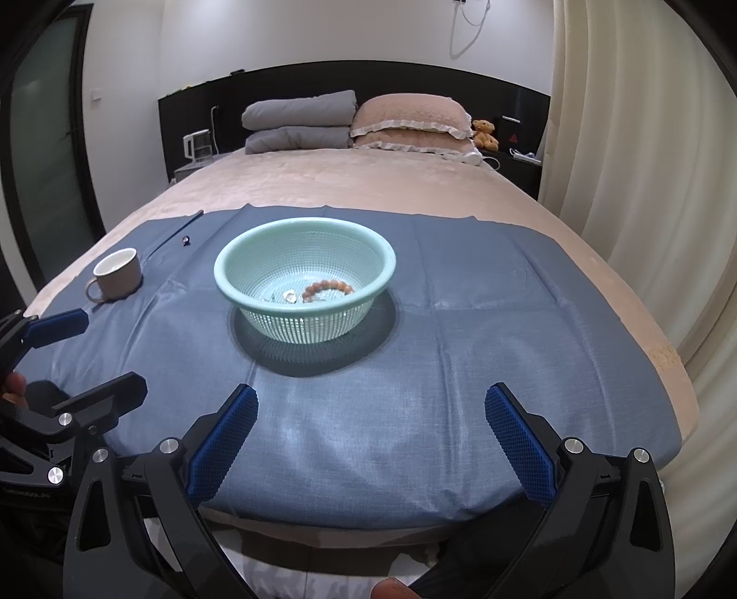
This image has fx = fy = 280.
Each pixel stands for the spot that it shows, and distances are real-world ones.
Q1. How far off is point 477,507 from point 147,322?
A1. roughly 45.1 centimeters

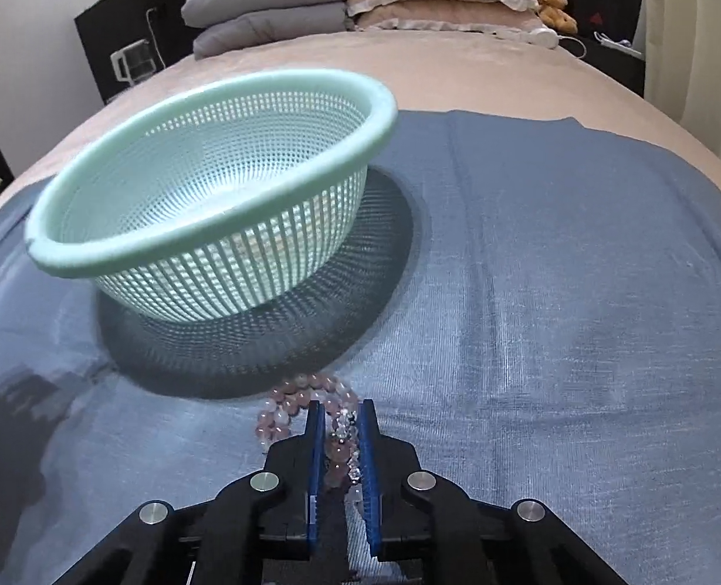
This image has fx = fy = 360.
Q2. How far off is point 425,180 from point 496,452?
A2. roughly 17.8 centimeters

